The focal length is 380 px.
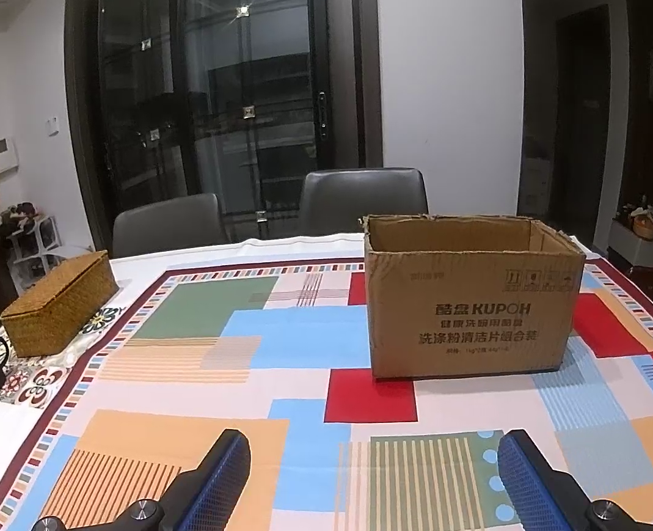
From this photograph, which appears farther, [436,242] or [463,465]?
[436,242]

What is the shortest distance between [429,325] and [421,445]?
0.121m

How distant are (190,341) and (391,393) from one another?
0.311 meters

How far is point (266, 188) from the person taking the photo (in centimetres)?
176.4

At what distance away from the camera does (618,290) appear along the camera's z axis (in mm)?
544

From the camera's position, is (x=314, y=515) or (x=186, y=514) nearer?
(x=186, y=514)

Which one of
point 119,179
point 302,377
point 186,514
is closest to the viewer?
point 186,514

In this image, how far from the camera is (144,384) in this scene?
445 mm

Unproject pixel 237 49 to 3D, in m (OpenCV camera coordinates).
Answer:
(-0.426, -1.003, 1.490)

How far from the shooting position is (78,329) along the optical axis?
61.1 cm

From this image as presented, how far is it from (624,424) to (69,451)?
646 mm

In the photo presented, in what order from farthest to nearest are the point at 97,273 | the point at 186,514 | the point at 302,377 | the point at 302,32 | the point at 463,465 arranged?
1. the point at 302,32
2. the point at 97,273
3. the point at 302,377
4. the point at 463,465
5. the point at 186,514

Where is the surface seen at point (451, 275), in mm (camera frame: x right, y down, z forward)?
(119, 8, 346)

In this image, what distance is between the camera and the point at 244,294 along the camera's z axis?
25.54 inches

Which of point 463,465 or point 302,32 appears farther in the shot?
point 302,32

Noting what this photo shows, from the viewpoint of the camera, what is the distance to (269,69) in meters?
1.517

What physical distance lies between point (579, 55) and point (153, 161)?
132.86 inches

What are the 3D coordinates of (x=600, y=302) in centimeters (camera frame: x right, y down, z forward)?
(45.8, 4.4, 51.0)

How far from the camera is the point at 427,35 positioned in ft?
4.176

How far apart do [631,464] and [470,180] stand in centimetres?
141.5

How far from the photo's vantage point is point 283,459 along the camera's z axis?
1.048ft

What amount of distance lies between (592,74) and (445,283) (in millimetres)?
3222

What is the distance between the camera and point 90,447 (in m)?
0.343
